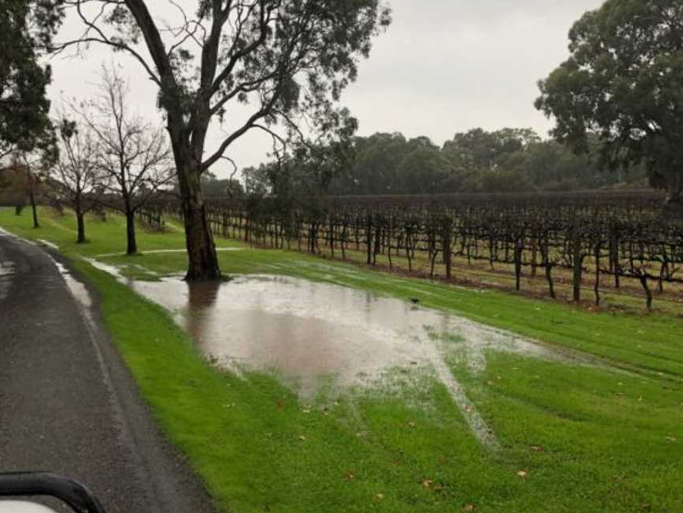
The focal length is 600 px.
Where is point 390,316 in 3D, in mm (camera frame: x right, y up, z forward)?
(1118, -1363, 13752)

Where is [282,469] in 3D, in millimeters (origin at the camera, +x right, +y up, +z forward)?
(-558, -2006, 5661)

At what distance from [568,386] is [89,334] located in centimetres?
841

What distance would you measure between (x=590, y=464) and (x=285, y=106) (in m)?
16.7

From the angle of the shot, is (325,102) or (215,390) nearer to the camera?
(215,390)

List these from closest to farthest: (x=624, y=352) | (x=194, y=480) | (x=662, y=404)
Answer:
(x=194, y=480) → (x=662, y=404) → (x=624, y=352)

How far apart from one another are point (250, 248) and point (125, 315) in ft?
66.5

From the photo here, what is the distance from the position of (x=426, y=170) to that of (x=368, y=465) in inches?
2833

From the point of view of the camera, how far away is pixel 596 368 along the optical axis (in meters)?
9.32

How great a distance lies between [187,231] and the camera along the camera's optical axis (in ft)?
65.4

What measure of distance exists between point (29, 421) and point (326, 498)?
3.72 meters

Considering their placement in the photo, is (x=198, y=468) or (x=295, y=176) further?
(x=295, y=176)

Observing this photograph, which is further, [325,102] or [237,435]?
[325,102]

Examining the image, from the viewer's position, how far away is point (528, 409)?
24.2ft

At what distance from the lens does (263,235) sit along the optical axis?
25.3 m

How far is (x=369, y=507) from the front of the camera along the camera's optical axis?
16.3 ft

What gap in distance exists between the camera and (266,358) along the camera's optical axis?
391 inches

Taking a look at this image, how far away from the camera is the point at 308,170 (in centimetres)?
2092

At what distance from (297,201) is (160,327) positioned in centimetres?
944

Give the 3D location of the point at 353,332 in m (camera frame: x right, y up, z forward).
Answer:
(0.25, -1.51, 12.06)

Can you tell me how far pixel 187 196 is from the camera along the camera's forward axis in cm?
1965

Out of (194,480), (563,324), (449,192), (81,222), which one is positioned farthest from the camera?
(449,192)

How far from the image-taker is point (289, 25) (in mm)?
19633
